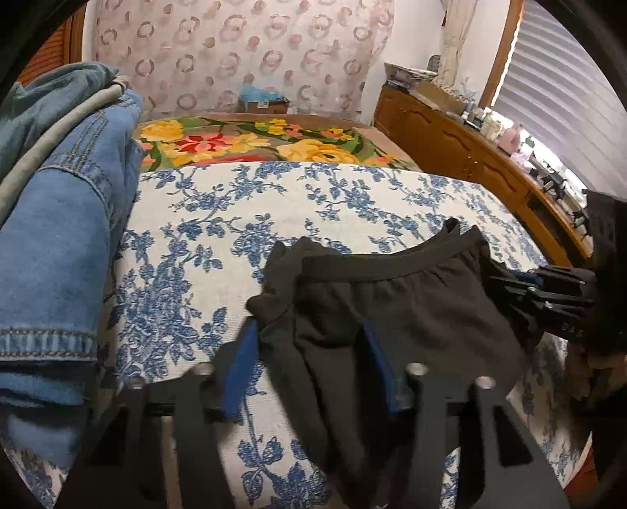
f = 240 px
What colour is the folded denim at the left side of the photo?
Blue
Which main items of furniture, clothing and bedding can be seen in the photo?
Dark garment, folded denim, floral bedding, wooden cabinet
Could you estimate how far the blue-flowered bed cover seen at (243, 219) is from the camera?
17.9 cm
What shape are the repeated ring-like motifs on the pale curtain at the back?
They are roughly circular.
